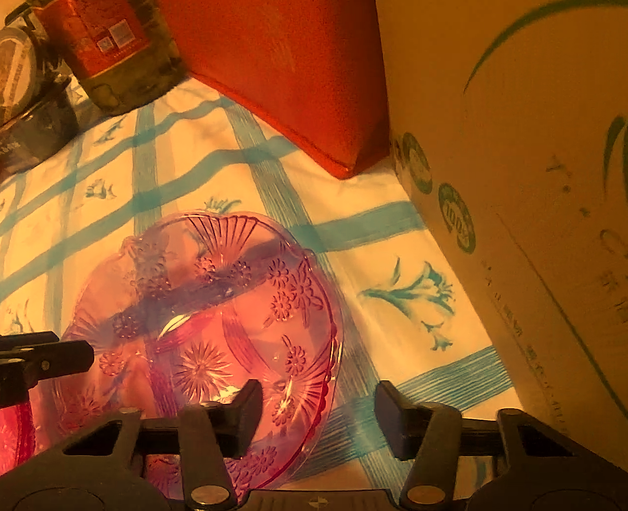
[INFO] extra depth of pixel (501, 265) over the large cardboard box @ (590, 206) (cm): 7.4
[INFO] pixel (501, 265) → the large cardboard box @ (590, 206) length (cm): 7.7
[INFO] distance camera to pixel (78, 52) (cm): 35.3
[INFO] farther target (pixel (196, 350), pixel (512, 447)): pixel (196, 350)
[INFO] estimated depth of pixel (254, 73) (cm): 28.8
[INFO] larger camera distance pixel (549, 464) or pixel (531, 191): pixel (531, 191)
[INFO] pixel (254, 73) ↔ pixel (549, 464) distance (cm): 32.2
